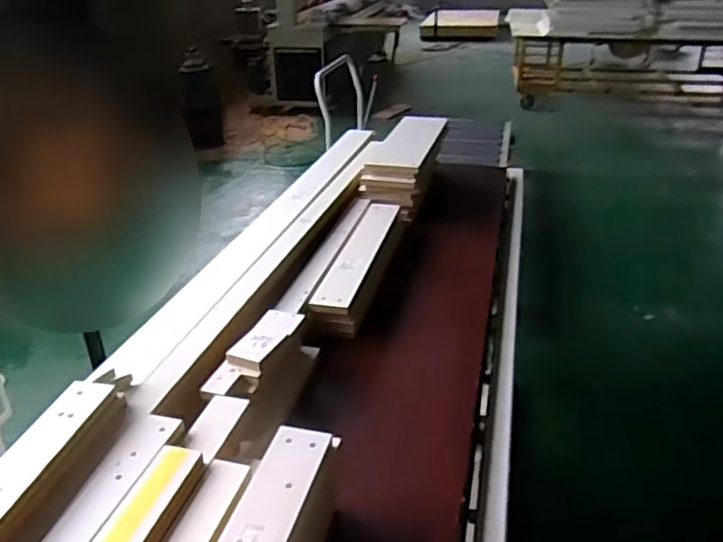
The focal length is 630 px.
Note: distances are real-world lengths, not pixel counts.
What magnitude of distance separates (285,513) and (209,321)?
0.47 metres

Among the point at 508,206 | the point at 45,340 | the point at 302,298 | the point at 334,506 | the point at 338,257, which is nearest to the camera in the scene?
the point at 334,506

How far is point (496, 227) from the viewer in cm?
173.8

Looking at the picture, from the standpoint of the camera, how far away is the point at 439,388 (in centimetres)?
102.6

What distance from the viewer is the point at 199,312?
1128mm

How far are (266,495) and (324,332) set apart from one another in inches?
19.61

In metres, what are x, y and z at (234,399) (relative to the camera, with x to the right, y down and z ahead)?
(-0.188, 0.190, 0.932)

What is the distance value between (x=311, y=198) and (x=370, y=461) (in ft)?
2.74

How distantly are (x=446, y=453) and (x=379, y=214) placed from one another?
2.464ft

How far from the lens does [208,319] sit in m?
1.10

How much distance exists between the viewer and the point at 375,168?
1621mm

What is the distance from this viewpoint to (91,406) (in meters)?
0.84

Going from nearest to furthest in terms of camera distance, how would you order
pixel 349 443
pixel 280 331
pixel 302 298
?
pixel 349 443, pixel 280 331, pixel 302 298

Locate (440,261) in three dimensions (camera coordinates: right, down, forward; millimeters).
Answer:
(170, -19, 1362)

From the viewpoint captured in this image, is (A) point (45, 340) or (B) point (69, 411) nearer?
(B) point (69, 411)

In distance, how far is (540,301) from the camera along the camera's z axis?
282.6 centimetres

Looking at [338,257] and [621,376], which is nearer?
[338,257]

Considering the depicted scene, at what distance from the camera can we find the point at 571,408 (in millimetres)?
1957

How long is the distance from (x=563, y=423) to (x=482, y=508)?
115.4 centimetres

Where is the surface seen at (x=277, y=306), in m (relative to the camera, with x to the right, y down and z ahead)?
(-0.159, 0.067, 1.187)

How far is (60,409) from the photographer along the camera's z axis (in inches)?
32.54

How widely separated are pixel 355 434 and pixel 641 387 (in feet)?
4.42

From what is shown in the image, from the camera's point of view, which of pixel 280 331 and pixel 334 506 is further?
pixel 280 331
